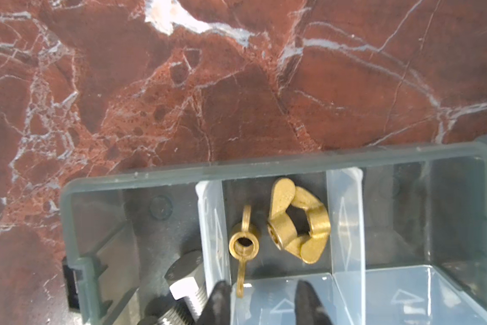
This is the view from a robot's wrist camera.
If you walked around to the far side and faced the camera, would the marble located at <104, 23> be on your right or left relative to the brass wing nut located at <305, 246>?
right
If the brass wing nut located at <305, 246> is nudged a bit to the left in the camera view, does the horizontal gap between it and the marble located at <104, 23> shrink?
yes
